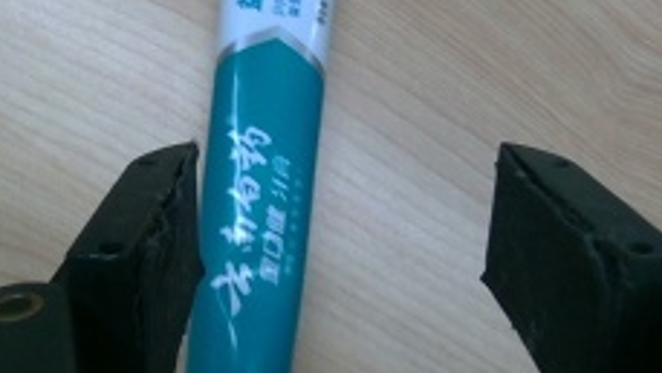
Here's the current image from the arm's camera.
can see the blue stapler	nope
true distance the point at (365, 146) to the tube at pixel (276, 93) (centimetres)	4
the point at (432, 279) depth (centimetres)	21
